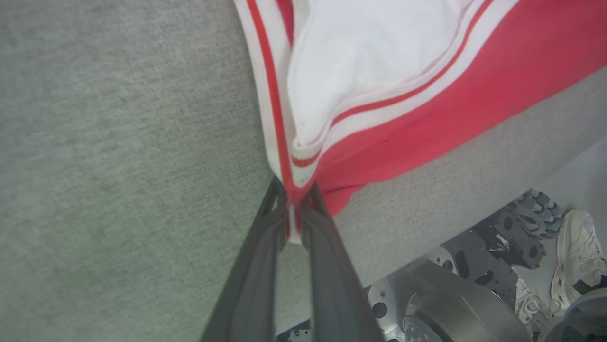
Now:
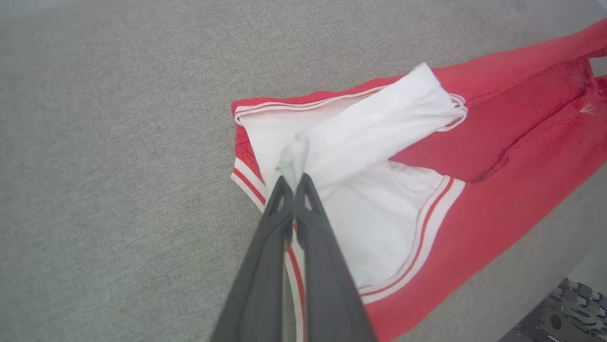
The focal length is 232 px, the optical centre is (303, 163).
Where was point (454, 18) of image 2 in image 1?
out of view
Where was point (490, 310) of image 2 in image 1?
[512, 181]
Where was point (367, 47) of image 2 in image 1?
out of view
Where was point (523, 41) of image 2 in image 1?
out of view
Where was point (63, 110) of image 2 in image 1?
out of view
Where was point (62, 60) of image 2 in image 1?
out of view
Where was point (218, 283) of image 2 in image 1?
[109, 53]
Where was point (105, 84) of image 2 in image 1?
out of view
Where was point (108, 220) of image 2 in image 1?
out of view
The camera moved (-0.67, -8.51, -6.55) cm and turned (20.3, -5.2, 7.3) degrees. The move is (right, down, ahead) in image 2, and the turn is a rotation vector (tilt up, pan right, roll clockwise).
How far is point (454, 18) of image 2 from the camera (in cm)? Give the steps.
In image 1: out of view, so can't triangulate
Depth ≈ 27.6 cm
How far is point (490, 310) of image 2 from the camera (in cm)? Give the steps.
In image 1: (512, 181)
Lens distortion: too large to triangulate
Depth ≈ 19.3 cm
